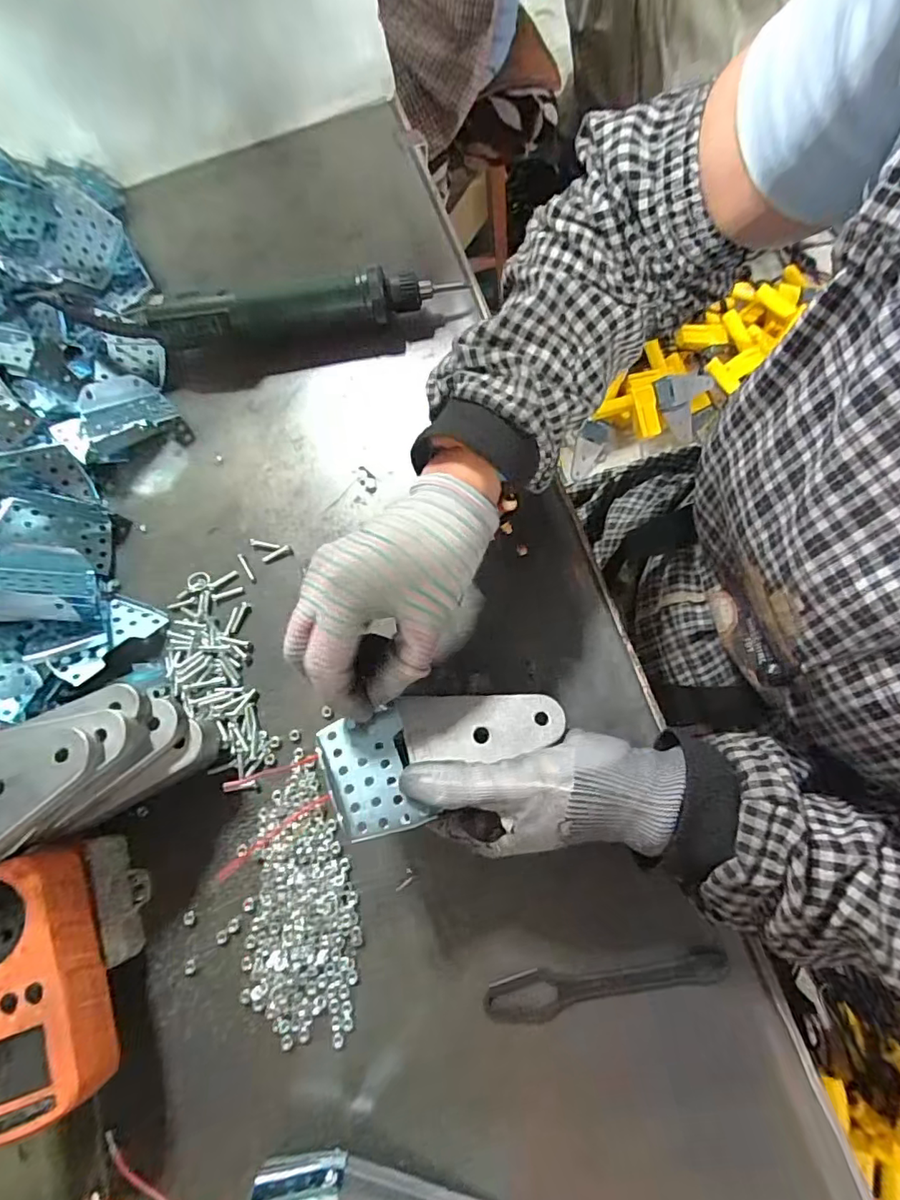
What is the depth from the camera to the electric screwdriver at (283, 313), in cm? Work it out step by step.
Edges: (145, 332), (467, 284)
Real span across the line of sight ≈ 26.0 cm
Span in the image = sqrt((467 - 145)^2 + (332 - 284)^2) = 326 px
Focal length ≈ 540 px
Distance from the camera = focal length * real span / span in the image = 540 * 26.0 / 326 = 43.1 cm
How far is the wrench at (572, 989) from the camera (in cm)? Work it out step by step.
Edges: (484, 1009), (725, 952)
Real span across the line of sight ≈ 14.7 cm
Span in the image = sqrt((725 - 484)^2 + (1009 - 952)^2) = 248 px
Distance from the camera = focal length * real span / span in the image = 540 * 14.7 / 248 = 32.0 cm
